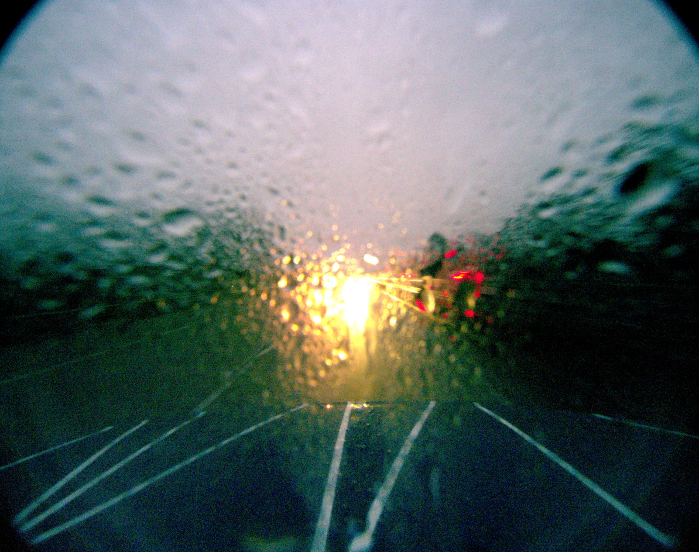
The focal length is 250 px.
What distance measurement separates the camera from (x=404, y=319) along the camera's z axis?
918cm

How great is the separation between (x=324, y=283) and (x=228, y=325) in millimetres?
23734

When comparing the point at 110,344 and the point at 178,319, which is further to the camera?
the point at 178,319

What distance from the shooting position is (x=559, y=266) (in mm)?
24462

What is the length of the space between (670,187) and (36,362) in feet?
116

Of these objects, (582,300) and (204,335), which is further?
(204,335)

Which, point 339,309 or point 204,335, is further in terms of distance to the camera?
point 339,309

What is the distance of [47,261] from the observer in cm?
1344

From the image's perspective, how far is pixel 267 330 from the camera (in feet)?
26.8

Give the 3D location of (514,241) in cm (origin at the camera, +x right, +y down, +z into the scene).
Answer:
(1997, -449, 2988)

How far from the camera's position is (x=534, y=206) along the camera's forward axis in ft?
108

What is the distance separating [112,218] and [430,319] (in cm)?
2386

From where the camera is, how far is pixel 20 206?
11.9 m

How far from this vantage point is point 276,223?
31.0m

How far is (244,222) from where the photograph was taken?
26897 millimetres

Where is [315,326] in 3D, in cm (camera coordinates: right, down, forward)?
(-121, 164, 840)

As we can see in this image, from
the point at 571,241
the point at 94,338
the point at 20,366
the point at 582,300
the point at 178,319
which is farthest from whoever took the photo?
the point at 571,241

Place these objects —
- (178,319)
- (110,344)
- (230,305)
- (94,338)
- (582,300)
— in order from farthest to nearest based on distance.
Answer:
(230,305), (178,319), (94,338), (110,344), (582,300)

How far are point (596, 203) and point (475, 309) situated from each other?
21.3 metres

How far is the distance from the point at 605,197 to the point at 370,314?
2219 centimetres

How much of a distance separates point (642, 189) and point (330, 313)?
26.7 meters

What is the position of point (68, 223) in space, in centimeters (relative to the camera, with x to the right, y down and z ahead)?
(-1605, -313, 1393)

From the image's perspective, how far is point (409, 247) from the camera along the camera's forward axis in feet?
77.5
